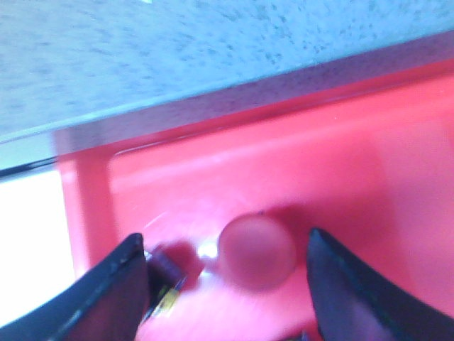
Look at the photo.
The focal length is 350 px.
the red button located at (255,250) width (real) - 0.037 meters
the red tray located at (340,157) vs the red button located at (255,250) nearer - the red button
